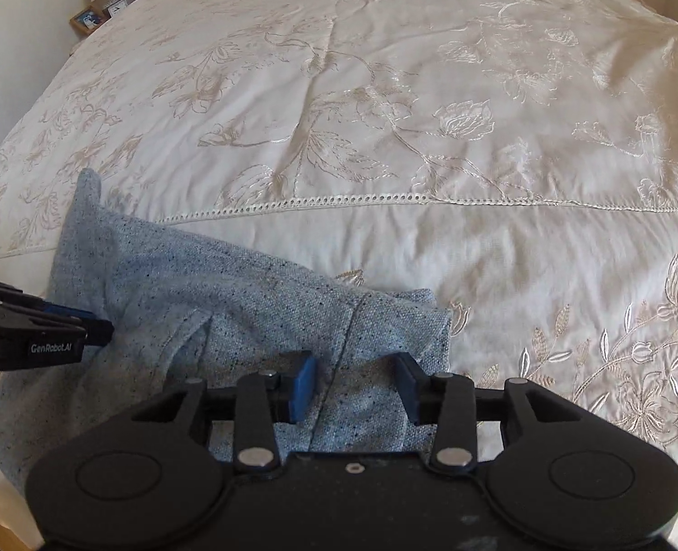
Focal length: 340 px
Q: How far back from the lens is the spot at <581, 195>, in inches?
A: 8.0 inches
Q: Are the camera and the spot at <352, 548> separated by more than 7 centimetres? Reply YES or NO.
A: NO
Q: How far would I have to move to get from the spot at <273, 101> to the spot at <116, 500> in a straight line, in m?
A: 0.325 metres
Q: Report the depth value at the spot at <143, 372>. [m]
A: 0.153 metres
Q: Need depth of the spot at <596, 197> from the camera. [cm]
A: 20.2 centimetres
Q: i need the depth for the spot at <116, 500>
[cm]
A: 3.8 centimetres
